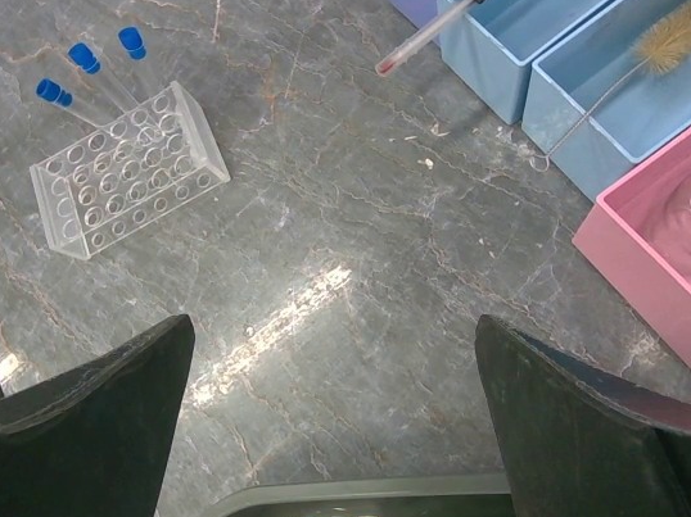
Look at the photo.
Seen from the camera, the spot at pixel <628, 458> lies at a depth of 7.2 centimeters.
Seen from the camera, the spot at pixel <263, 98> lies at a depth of 38.1 centimeters.
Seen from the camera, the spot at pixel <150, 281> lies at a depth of 36.5 centimeters.
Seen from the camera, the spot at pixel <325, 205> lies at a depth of 34.7 centimeters.
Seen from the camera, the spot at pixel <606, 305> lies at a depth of 29.0 centimeters.
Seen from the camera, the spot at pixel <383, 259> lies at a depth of 32.8 centimeters.
